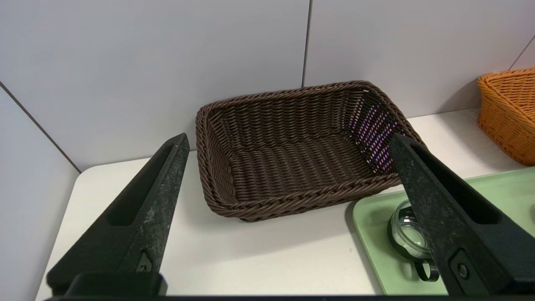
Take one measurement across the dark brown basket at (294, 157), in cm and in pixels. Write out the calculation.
Actual size ~ 30.0 cm
Opposite edges: (199, 167), (413, 129)
Apparent size = sqrt((413 - 199)**2 + (167 - 129)**2) = 217 px
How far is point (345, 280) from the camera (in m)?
0.343
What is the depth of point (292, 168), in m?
0.451
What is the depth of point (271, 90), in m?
0.432
